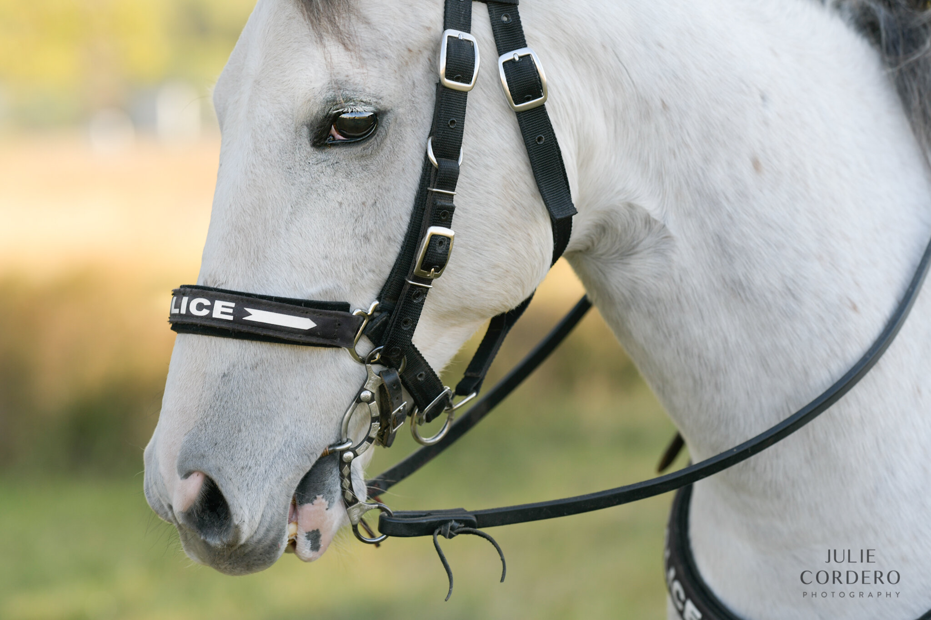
<question>Give me the depth of the silver buckle at (x=539, y=72). (in centimeters)</question>
<answer>74.1</answer>
<question>Please determine how far apart the silver buckle at (x=539, y=72) and the white arrow marking at (x=278, y=319) are. (in centimeters)</question>
<answer>27.0</answer>
<question>Can you estimate how far point (x=848, y=93) is from point (x=428, y=405) (centimeters)?</question>
<answer>45.6</answer>
<question>Guess how far point (x=848, y=93) is from the lens. (in centimeters)</question>
<answer>85.4</answer>
<question>Estimate, in the real 3D scene, the distance from point (x=682, y=390) to point (x=911, y=493). (in centimeters)</question>
<answer>20.4</answer>
<question>Find the distance between the white arrow marking and the camera. (in centimeters)</question>
<answer>72.0</answer>
<question>So how far away from us is point (x=428, y=405) in this picture (centimeters)?</question>
<answer>80.2</answer>
<question>How much distance separates the camera from point (x=911, y=493) (centimeters)?</question>
<answer>81.5</answer>
